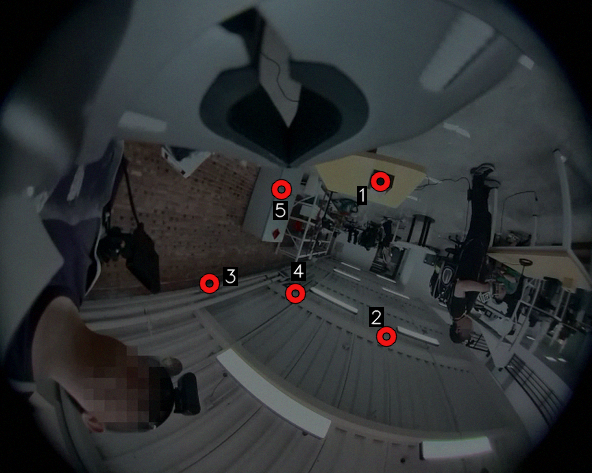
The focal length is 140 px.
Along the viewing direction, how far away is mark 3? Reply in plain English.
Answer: About 212 cm from the camera.
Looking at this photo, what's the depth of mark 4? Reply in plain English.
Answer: I'd estimate 318 cm.
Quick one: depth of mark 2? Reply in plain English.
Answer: About 223 cm from the camera.
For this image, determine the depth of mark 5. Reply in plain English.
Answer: 205 cm, roughly.
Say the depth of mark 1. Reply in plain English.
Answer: That's 61 cm.
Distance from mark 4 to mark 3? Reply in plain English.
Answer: Best guess: 192 cm.
